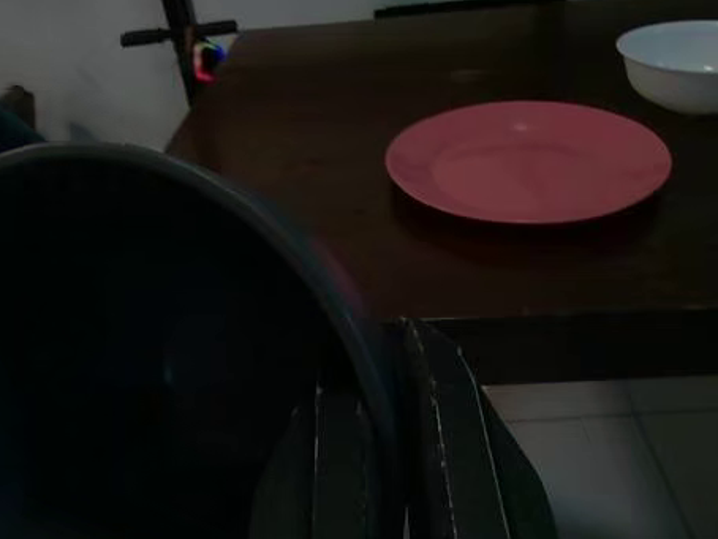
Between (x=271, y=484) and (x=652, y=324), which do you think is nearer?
(x=271, y=484)

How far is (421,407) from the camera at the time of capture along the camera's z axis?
3.19 inches

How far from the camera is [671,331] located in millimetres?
339

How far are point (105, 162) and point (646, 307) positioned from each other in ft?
1.002

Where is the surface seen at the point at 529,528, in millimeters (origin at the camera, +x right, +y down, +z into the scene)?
(18, 27, 68)

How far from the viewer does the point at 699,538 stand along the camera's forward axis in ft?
2.891

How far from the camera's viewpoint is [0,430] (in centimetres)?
13.1

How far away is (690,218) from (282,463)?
1.239 feet

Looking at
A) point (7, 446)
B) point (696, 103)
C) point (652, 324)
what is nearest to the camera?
point (7, 446)

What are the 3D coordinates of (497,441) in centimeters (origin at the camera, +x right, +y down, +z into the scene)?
(1.6, 2.0, 7.7)

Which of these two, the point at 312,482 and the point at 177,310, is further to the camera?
the point at 177,310

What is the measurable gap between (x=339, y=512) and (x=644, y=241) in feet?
1.148

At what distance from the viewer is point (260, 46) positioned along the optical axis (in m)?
0.809

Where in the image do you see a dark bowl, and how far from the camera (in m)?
(89, 394), 0.144 m

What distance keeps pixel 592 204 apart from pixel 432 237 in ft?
0.334

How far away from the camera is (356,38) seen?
2.613 ft

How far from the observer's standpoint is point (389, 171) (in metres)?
0.451

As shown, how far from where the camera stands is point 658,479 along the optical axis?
3.121ft
